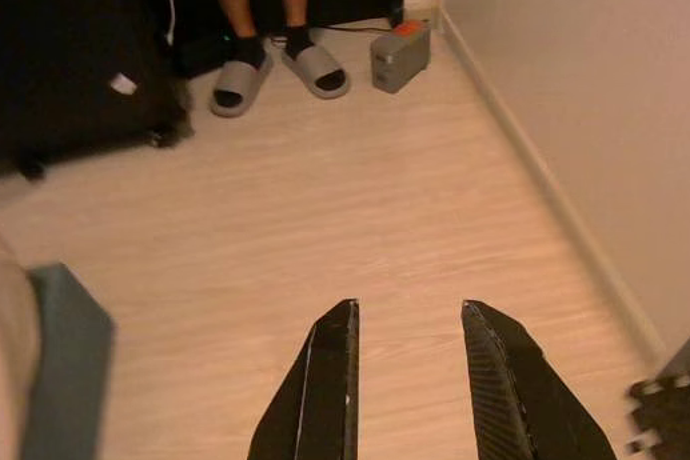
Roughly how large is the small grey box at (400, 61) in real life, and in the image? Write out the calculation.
Actual size ≈ 15.0 cm
Edge pixels: (400, 26), (400, 88)
Size in the image = 88 - 26 = 62 px
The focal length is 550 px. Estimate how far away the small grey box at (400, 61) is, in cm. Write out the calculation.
Depth = focal length × actual size / size in the image = 550 × 15.0 / 62 = 133.1 cm
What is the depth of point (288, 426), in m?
0.077
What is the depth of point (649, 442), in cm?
81.0
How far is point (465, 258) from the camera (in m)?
1.053
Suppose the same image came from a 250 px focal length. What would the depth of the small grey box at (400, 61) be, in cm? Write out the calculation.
Depth = focal length × actual size / size in the image = 250 × 15.0 / 62 = 60.5 cm
